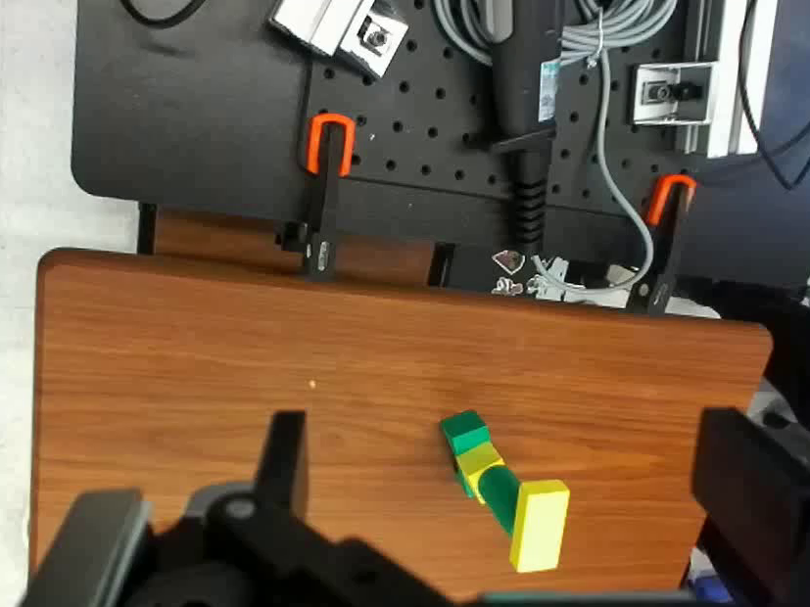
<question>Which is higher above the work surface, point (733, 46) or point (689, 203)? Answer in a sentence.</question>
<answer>The one that's higher is point (733, 46).</answer>
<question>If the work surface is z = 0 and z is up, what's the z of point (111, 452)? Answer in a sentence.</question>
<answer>Relative to the work surface, the height of point (111, 452) is 0.000 meters.</answer>
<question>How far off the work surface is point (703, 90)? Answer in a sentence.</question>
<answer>Relative to the work surface, the height of point (703, 90) is 0.040 meters.</answer>
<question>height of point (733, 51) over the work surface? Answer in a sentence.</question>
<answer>Point (733, 51) is 0.046 meters above the work surface.</answer>
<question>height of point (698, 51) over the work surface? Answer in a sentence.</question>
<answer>Relative to the work surface, the height of point (698, 51) is 0.027 meters.</answer>
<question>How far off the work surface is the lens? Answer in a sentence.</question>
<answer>The lens's height over the work surface is 0.493 meters.</answer>
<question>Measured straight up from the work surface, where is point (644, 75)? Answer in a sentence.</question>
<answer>Measured up from the work surface, point (644, 75) is at 0.016 meters.</answer>
